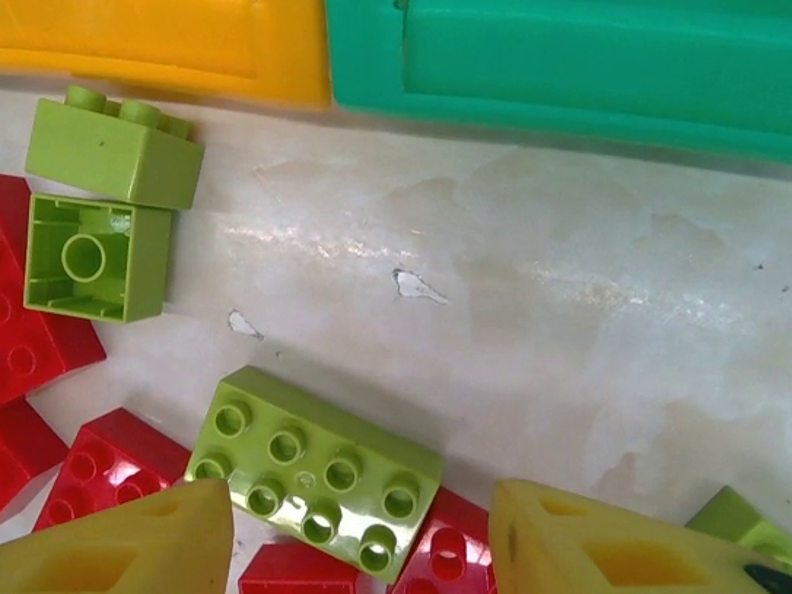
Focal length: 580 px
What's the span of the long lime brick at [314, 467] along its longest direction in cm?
approx. 6.2 cm

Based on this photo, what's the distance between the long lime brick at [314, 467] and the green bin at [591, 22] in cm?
approx. 11.9 cm

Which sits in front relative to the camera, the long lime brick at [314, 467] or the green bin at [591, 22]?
the green bin

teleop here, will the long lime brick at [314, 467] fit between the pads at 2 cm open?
nope

